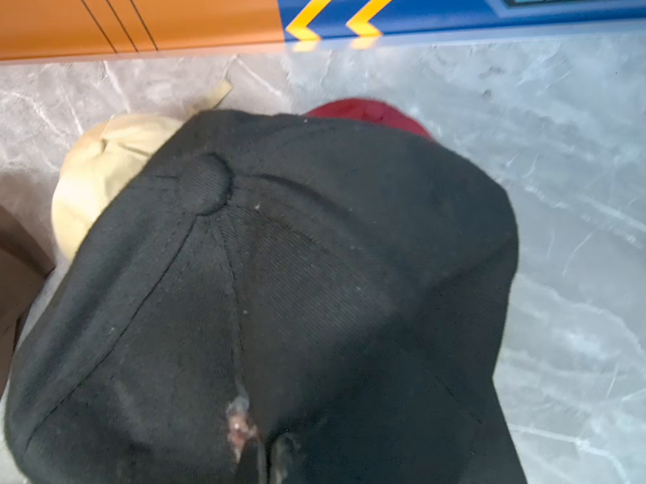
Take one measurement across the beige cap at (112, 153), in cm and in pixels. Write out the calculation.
True span ≈ 13.0 cm
Opposite edges: (53, 226), (145, 114)
Apparent span = √((145 − 53)² + (226 − 114)²) = 145 px
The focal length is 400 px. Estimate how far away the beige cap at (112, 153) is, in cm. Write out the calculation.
Depth = focal length × true span / apparent span = 400 × 13.0 / 145 = 35.9 cm
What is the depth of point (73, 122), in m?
0.582
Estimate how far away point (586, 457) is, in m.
0.316
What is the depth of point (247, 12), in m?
0.557
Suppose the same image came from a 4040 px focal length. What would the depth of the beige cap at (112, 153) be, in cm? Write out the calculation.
Depth = focal length × true span / apparent span = 4040 × 13.0 / 145 = 362.2 cm
